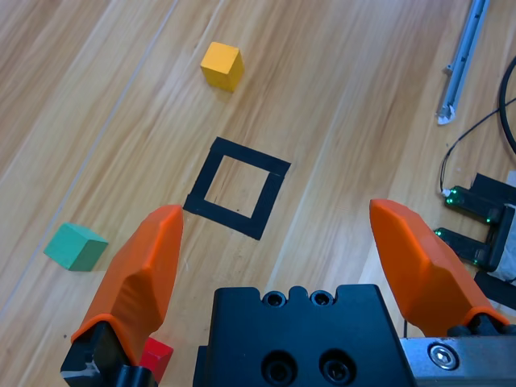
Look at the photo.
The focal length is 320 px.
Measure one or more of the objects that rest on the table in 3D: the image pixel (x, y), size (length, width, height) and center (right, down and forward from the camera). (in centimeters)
- green cube: [74, 247]; [4.6, 4.5, 4.1]; [-20.8, 6.3, 37.0] cm
- yellow cube: [222, 65]; [4.3, 4.3, 4.2]; [-4.3, -15.9, 41.1] cm

